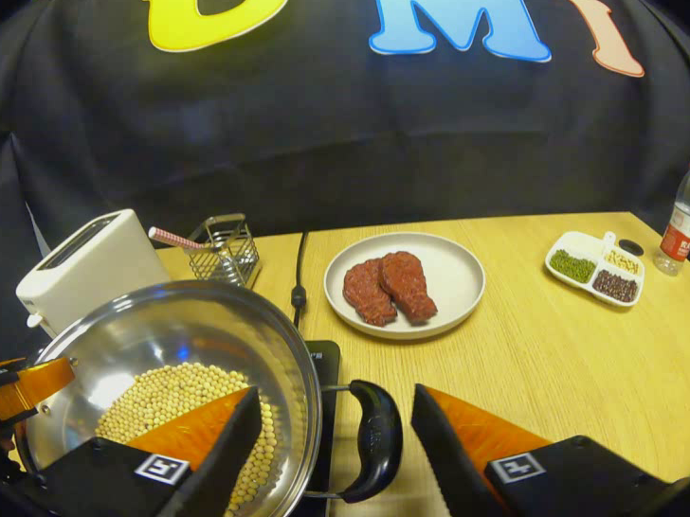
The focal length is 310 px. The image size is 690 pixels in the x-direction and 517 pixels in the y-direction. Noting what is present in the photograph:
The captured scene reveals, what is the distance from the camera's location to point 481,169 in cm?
52.0

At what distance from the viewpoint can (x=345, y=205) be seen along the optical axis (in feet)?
1.943

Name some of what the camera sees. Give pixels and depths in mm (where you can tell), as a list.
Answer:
- pot [174,354]: 233 mm
- induction cooktop [323,357]
- table [582,364]: 240 mm

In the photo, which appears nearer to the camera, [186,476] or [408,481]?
[186,476]

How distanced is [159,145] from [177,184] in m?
0.103

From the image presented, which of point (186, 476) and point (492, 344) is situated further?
point (492, 344)

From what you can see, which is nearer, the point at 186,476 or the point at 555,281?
the point at 186,476

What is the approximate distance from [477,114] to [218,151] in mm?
491

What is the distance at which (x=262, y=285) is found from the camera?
1.425ft

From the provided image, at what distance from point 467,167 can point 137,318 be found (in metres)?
0.581

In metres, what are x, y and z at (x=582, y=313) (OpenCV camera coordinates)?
(0.310, 0.079, 0.300)

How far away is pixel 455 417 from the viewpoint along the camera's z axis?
0.344 ft

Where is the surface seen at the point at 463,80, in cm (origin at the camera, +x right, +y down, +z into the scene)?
(21.3, -36.2, 42.2)

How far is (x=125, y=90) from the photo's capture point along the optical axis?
0.391m

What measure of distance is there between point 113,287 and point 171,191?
325mm

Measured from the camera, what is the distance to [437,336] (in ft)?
1.087

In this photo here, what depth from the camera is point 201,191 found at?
55.9 centimetres

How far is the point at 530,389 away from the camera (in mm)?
239
